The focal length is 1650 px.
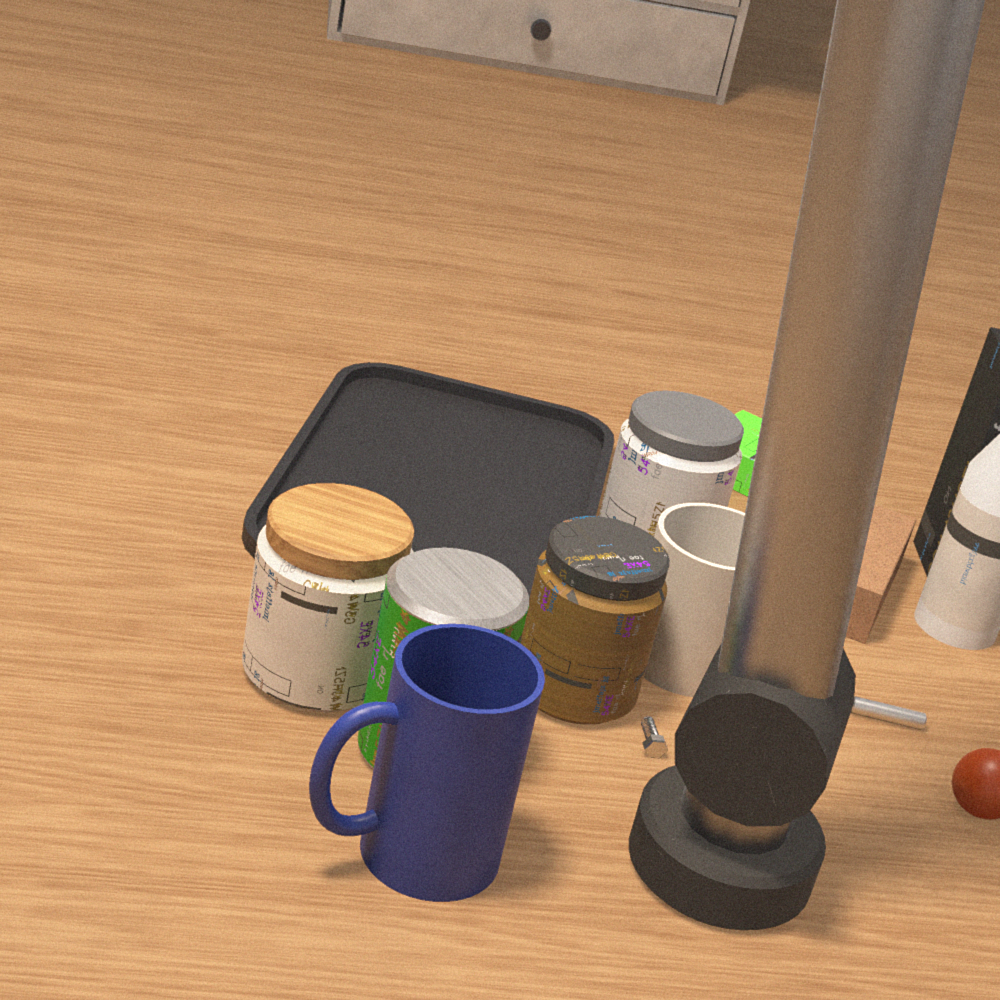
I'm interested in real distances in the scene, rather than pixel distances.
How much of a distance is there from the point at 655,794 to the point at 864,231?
0.319m

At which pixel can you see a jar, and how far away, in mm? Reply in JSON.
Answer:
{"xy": [595, 617], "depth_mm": 901}

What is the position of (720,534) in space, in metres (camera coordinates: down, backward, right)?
(0.021, -1.017, 0.136)

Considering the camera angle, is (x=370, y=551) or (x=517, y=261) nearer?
(x=370, y=551)

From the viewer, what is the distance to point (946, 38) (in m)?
0.635

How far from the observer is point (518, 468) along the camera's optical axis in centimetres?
119.5

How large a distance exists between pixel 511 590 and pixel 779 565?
15.8cm

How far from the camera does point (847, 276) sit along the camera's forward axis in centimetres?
67.9

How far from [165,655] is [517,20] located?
1.422 meters

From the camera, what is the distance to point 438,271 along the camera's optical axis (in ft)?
4.952

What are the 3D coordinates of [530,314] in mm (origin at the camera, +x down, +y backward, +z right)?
(-164, -1461, 27)

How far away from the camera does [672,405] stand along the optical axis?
3.634 ft

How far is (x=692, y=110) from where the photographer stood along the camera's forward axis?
7.143ft

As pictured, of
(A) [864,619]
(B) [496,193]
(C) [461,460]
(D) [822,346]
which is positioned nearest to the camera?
(D) [822,346]

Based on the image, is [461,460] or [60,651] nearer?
[60,651]

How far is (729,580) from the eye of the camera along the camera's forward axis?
0.948 metres

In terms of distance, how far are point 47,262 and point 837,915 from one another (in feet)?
2.813

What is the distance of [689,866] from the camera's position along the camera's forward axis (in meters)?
0.804
